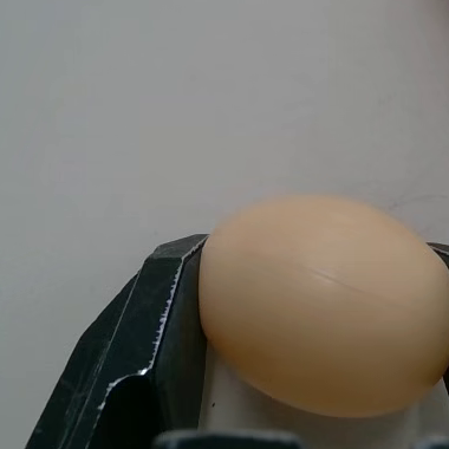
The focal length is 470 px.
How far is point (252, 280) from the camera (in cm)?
7.4
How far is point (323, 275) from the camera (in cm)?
7.2
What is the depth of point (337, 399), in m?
0.074
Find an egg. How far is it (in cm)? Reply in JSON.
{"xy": [327, 301], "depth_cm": 7.1}
